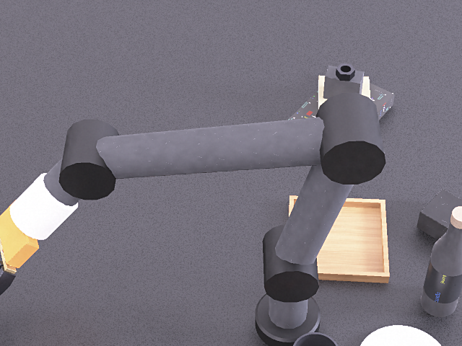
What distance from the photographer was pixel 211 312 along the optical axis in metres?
1.459

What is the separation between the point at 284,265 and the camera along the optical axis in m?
1.265

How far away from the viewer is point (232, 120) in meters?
1.776

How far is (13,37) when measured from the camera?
6.481 feet

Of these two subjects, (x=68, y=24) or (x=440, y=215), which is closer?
(x=440, y=215)

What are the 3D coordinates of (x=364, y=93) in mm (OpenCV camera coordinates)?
(268, -160, 1739)

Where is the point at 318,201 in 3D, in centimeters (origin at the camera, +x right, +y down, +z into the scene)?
(11.8, 3.8, 116.8)

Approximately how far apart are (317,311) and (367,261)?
16.0cm

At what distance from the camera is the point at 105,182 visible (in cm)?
124.5

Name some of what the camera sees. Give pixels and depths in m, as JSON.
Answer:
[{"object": "nut", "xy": [345, 72], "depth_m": 1.669}]

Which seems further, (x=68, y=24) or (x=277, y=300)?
(x=68, y=24)

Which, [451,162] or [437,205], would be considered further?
[451,162]

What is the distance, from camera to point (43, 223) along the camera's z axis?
4.196 ft

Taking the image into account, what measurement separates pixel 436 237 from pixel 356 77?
13.83 inches

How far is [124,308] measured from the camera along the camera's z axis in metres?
1.468

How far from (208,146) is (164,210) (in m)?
0.472

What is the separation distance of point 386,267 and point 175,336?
380 mm

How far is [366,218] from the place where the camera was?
5.206 ft
